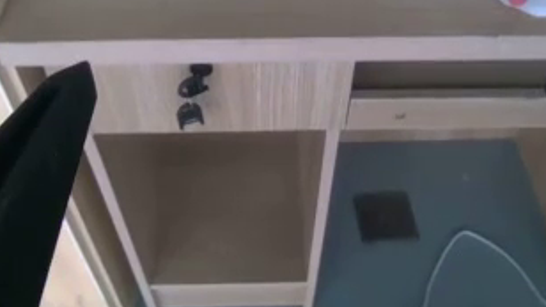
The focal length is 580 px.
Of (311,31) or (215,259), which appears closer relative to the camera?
(311,31)

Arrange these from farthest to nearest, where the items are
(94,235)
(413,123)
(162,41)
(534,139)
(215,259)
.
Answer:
1. (534,139)
2. (215,259)
3. (94,235)
4. (413,123)
5. (162,41)

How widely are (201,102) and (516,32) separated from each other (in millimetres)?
284

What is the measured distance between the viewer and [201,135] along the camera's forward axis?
1.066 meters

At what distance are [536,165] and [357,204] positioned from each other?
0.350 m

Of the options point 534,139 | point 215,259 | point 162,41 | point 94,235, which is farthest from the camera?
point 534,139

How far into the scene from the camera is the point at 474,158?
1185 millimetres

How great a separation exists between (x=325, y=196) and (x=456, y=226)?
0.479m

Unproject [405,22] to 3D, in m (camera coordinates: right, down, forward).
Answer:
(0.113, -0.113, 0.496)

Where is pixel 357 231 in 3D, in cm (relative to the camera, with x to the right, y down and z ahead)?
(15.4, 14.2, 109.1)

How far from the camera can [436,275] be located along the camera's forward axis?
105.6 cm

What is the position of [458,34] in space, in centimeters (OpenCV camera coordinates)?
(15.6, -10.0, 48.9)

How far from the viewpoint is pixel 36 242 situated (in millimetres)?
100

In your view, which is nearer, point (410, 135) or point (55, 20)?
point (55, 20)

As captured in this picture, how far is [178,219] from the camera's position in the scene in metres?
0.975

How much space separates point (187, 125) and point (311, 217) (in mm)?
327

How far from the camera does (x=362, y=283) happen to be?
40.99 inches

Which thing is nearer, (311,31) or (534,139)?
(311,31)

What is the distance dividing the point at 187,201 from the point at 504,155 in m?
0.649

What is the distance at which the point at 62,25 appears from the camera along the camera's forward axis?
0.476 m

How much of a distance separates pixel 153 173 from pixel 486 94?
0.525 m

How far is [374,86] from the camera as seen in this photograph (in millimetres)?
572

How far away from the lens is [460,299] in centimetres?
103.7
